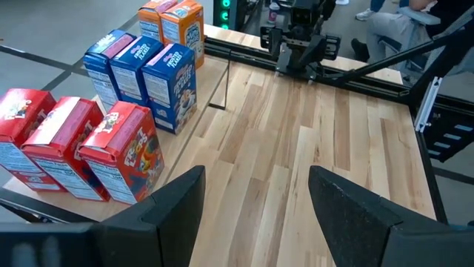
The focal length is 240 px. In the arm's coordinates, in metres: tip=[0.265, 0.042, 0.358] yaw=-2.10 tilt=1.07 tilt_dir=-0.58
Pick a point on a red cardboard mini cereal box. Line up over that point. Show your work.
Red cardboard mini cereal box: at (27, 104)
Where the gripper would land: below the image
Offset right in the image ≈ -0.228 m
Offset up in the image ≈ 0.135 m
Image right, in the arm's axes = (cos(yaw), sin(yaw)) = (cos(-2.10), sin(-2.10)) = (-0.505, -0.863)
Image up, in the arm's axes = (-sin(yaw), cos(yaw)) = (0.863, -0.505)
Move = offset right × image right + offset up × image up = -0.228 × (-0.505, -0.863) + 0.135 × (0.863, -0.505) = (0.232, 0.129) m
Goal = tip + move = (0.265, 0.042) + (0.232, 0.129) = (0.497, 0.171) m
Distance to move = √(0.232² + 0.129²) = 0.265 m
Already lined up (within 0.02 m)? 0.265 ≥ 0.02, so no
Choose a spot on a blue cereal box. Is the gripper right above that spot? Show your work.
Blue cereal box: at (170, 69)
Where the gripper would land: below the image
Offset right in the image ≈ -0.092 m
Offset up in the image ≈ 0.215 m
Image right, in the arm's axes = (cos(yaw), sin(yaw)) = (cos(-2.10), sin(-2.10)) = (-0.505, -0.863)
Image up, in the arm's axes = (-sin(yaw), cos(yaw)) = (0.863, -0.505)
Move = offset right × image right + offset up × image up = -0.092 × (-0.505, -0.863) + 0.215 × (0.863, -0.505) = (0.232, -0.029) m
Goal = tip + move = (0.265, 0.042) + (0.232, -0.029) = (0.497, 0.013) m
Distance to move = √(0.232² + (-0.029)²) = 0.234 m
Lined up (within 0.02 m)? 0.234 ≥ 0.02, so no
